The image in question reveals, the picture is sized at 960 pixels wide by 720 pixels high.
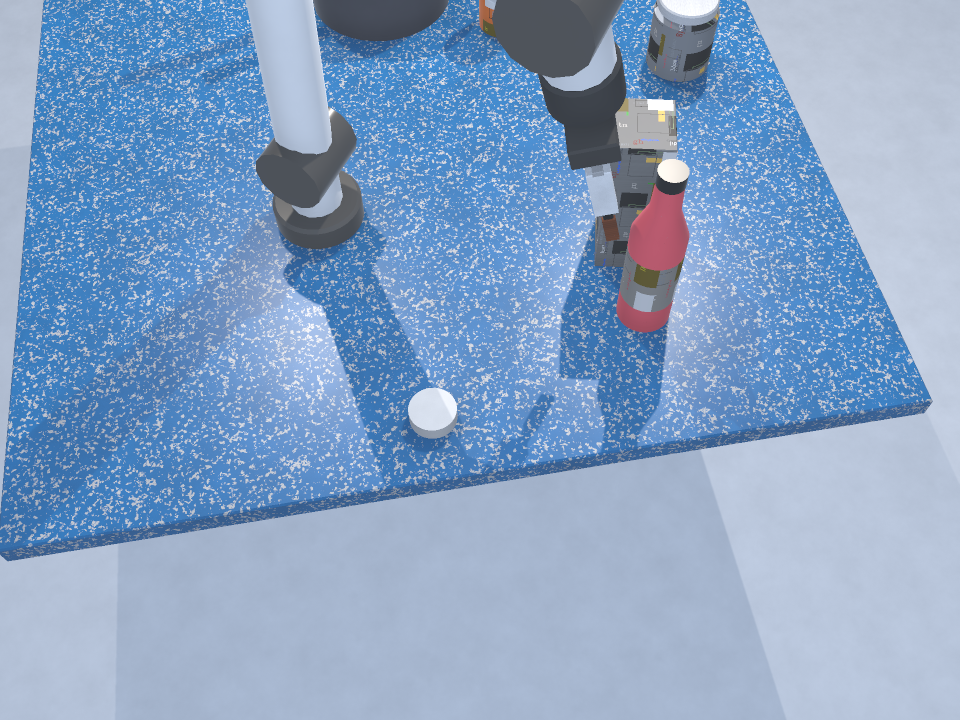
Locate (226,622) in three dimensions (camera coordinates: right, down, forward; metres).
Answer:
(-0.435, 0.450, 1.739)

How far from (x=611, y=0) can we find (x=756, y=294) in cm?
51.5

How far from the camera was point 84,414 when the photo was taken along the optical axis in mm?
1087

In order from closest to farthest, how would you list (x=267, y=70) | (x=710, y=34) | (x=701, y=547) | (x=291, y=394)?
(x=267, y=70)
(x=291, y=394)
(x=710, y=34)
(x=701, y=547)

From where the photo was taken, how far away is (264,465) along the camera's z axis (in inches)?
41.45

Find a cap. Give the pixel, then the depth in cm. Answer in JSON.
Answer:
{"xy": [432, 413], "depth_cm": 106.2}

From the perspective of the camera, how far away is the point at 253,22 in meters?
0.953

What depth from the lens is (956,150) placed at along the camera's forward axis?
2289 millimetres

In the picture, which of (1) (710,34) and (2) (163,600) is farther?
(2) (163,600)

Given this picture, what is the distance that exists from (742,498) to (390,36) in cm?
102.9

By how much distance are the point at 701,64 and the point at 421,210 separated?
0.421 metres

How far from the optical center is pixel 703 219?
47.95 inches

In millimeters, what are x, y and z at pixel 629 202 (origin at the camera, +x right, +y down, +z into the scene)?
(160, -168, 1084)

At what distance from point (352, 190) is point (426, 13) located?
1.097ft

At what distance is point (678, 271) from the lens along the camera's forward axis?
1.055 metres

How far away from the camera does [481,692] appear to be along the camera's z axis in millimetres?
1673

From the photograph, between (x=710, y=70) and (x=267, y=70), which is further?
(x=710, y=70)

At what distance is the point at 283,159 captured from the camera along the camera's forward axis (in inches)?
42.69
